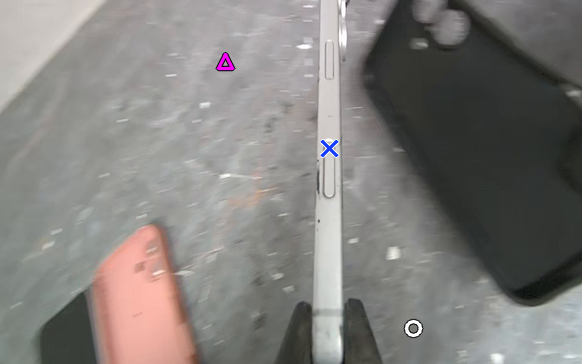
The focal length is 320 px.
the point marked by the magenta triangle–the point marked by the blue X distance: 27.0 cm
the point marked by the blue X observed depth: 8.6 cm
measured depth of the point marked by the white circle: 19.0 cm
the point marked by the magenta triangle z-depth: 32.2 cm
